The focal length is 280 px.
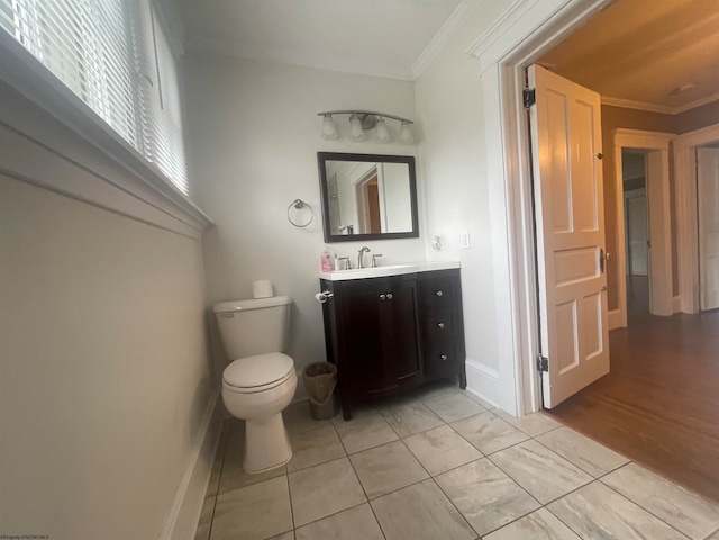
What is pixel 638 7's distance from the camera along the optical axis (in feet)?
5.44

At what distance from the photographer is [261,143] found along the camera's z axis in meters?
1.92

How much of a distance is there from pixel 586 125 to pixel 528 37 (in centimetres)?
83

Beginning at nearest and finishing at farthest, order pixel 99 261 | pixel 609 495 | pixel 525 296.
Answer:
pixel 99 261, pixel 609 495, pixel 525 296

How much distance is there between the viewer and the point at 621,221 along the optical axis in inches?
116

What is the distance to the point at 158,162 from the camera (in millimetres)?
1199

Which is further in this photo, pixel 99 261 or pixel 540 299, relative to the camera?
pixel 540 299

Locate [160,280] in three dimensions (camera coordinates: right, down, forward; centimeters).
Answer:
(-72, 4, 102)

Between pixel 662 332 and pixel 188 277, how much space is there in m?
4.13

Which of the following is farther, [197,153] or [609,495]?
[197,153]

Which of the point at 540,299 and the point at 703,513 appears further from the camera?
the point at 540,299

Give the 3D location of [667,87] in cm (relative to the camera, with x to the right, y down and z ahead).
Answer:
(295, -175, 269)

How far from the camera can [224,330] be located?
167 centimetres

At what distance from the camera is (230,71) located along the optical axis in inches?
73.4

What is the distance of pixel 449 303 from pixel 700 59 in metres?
2.87

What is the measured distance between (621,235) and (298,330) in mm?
3418

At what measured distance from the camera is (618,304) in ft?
9.78

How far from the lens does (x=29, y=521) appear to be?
407mm

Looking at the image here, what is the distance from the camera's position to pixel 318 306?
2.06m

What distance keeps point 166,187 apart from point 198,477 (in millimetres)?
1157

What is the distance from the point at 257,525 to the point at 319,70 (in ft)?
8.51

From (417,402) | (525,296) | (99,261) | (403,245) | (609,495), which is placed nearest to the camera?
(99,261)

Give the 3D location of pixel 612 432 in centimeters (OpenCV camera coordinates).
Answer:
(126, 81, 140)
